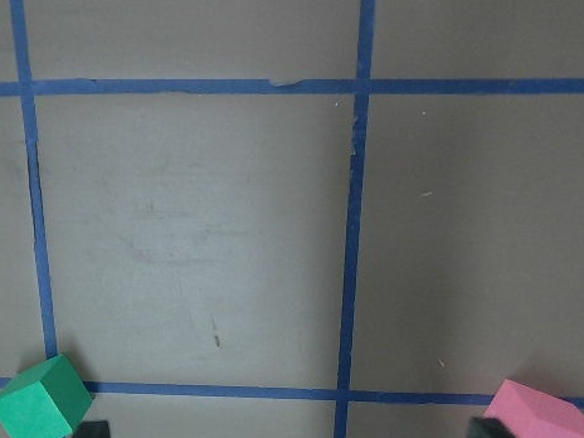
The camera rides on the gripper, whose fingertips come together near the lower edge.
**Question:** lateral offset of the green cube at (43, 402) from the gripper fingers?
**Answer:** 6.6 in to the left.

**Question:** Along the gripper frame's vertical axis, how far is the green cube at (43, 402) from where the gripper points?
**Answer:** 4.1 in down.

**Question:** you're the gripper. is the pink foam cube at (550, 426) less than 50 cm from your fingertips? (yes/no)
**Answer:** Yes.

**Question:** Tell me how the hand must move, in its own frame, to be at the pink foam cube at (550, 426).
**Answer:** 7.7 in to the right, 4.2 in down, 9.3 in forward.

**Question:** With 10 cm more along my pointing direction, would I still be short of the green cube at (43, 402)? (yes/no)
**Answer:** Yes.

